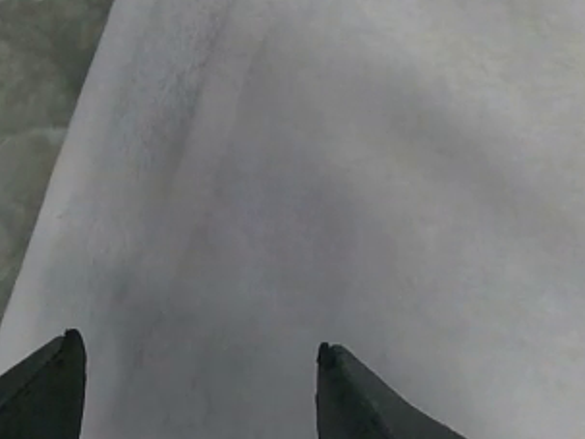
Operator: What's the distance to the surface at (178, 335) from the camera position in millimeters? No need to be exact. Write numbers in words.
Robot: One hundred eighty-two millimetres.
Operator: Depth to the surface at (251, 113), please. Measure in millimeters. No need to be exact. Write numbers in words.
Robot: One hundred seventy-one millimetres.
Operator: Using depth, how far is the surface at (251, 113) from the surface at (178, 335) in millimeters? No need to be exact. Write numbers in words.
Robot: Fifty-six millimetres.
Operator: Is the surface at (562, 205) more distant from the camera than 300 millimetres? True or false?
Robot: False.
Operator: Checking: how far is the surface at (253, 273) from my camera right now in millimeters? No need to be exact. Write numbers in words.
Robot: One hundred eighty-two millimetres.
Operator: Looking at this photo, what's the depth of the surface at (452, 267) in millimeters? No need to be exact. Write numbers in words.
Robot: One hundred ninety-four millimetres.
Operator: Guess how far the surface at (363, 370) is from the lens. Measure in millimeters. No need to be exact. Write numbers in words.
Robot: One hundred twenty-nine millimetres.
